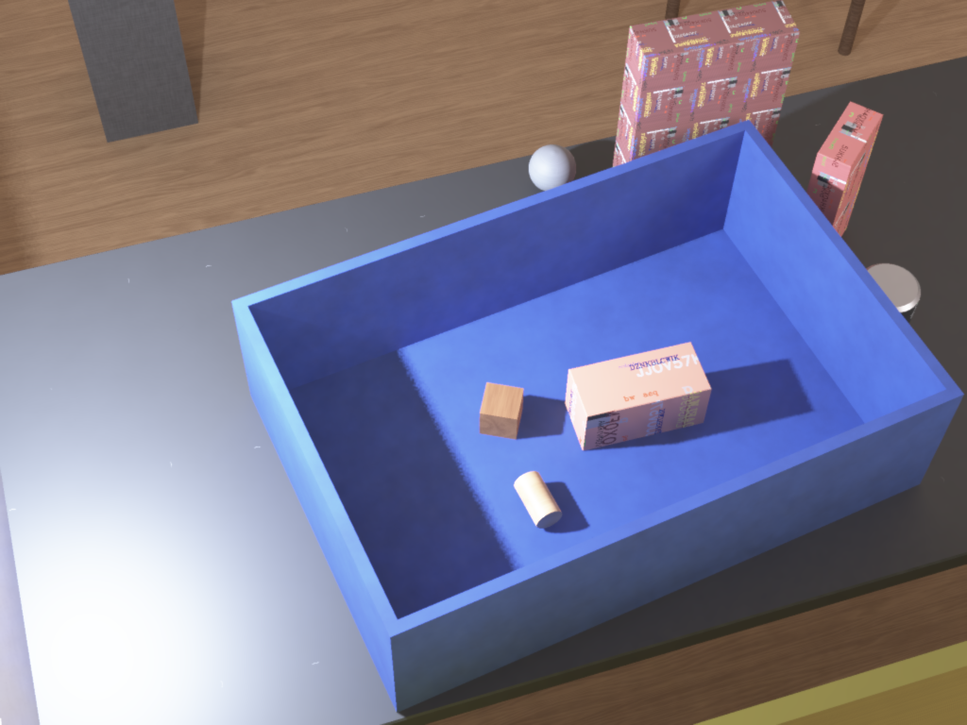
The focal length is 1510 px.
Distance of the cylinder seen at (537, 499) relative to the box seen at (843, 164)?
(a) 0.6 feet
(b) 1.6 feet
(c) 1.0 feet
b
Distance of the ball seen at (551, 167) relative to the cube seen at (500, 411)?
(a) 1.1 feet
(b) 2.1 feet
a
Distance of the point at (802, 85) relative to the point at (594, 123)?
(a) 0.3 feet
(b) 0.5 feet
(c) 1.5 feet
(d) 0.9 feet
c
Distance of the point at (828, 103) relative to the point at (904, 462)?
(a) 1.9 feet
(b) 1.3 feet
(c) 0.9 feet
a
Distance of the point at (370, 534) relative to the point at (875, 72)?
(a) 12.8 feet
(b) 6.8 feet
b
Can you tell how far the box seen at (843, 164) is from the camera?
(a) 2.4 feet
(b) 11.3 feet
(c) 5.2 feet
(d) 24.3 feet
c
